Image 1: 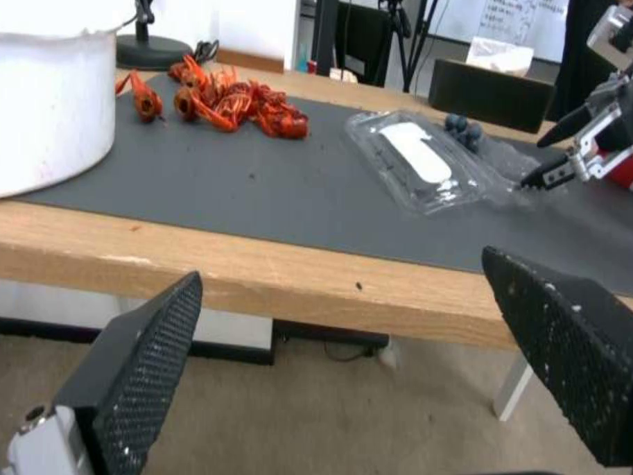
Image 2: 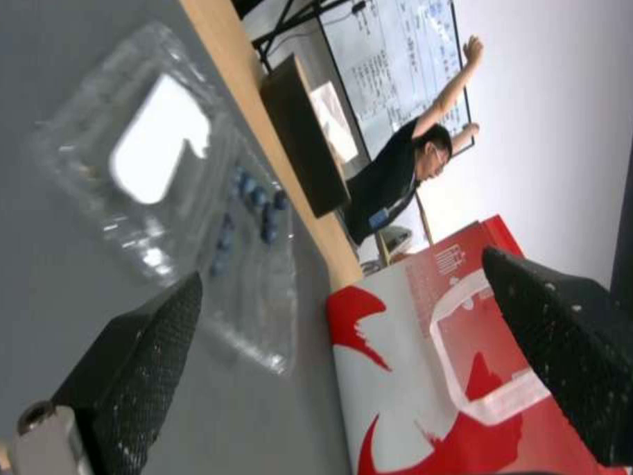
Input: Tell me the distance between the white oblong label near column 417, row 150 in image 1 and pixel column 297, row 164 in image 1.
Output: Roughly 13.7 centimeters.
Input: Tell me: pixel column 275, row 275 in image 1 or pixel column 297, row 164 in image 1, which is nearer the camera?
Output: Pixel column 275, row 275 in image 1.
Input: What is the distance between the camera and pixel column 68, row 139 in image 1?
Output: Roughly 25.3 centimeters.
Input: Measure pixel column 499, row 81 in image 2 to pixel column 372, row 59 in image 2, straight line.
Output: Roughly 103.6 centimeters.
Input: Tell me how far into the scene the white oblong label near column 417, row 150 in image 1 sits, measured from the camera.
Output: Roughly 38.4 centimeters.
